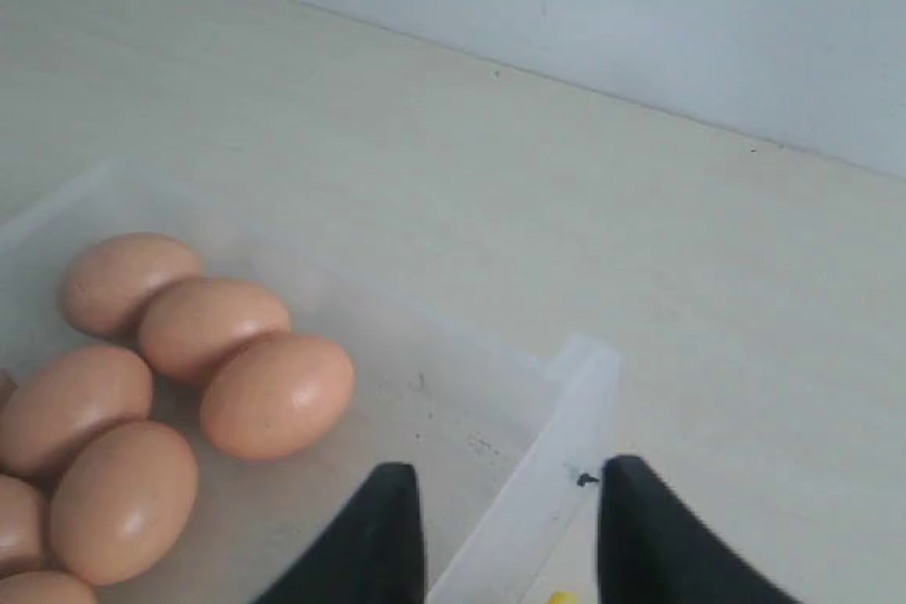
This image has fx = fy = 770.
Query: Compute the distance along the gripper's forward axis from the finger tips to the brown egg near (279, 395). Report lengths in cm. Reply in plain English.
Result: For the fingertips to be even with the brown egg near (279, 395), the arm must advance 14.7 cm.
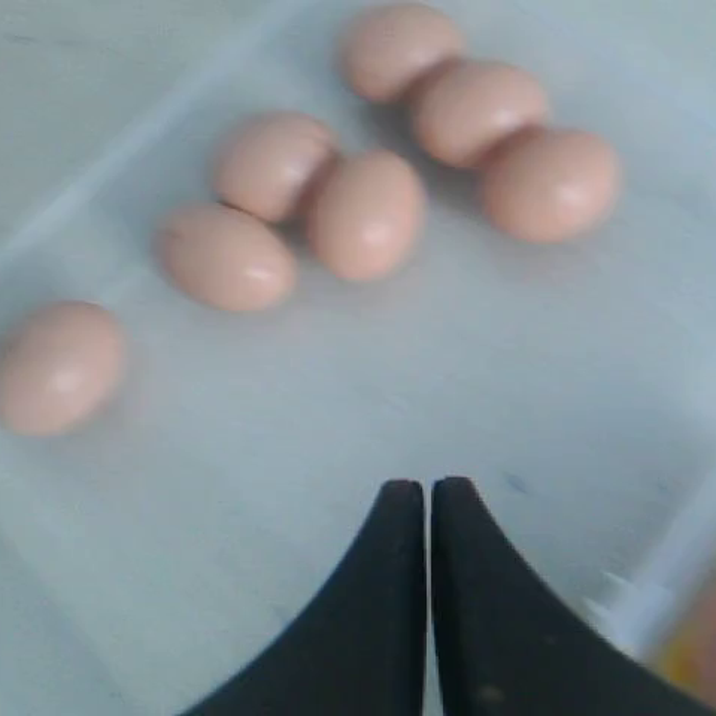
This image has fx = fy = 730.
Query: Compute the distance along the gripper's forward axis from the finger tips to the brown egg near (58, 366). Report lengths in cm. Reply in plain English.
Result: For the fingertips to be even with the brown egg near (58, 366), the arm must advance 14.5 cm.
